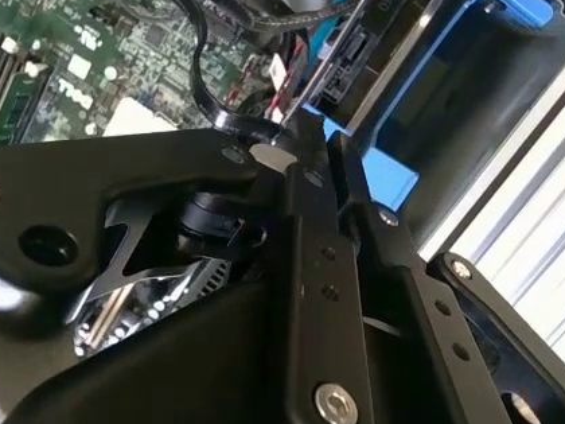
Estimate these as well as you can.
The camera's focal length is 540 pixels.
Input: Which has more distance from the camera: the spot at 49,113 or the spot at 74,220?
Output: the spot at 49,113
Input: Which is further into the scene, the spot at 324,72 or the spot at 487,124?
Output: the spot at 487,124
Input: distance from camera to the spot at 39,20?
Output: 0.342 m
